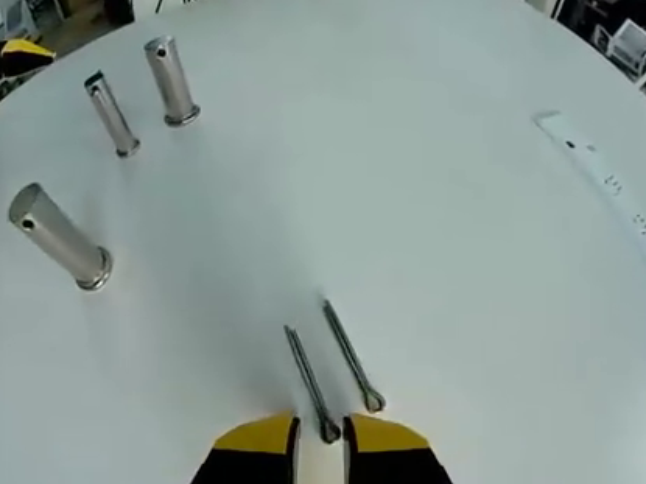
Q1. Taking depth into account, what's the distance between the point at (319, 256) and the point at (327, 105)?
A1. 12.3 centimeters.

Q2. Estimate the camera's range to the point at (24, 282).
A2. 14.2 centimeters.

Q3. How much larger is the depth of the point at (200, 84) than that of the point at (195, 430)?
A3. 12.5 centimeters.

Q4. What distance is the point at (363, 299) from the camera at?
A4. 14.8 centimeters.

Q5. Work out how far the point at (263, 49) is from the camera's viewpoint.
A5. 27.2 centimeters.

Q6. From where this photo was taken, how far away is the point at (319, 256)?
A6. 15.8 centimeters.

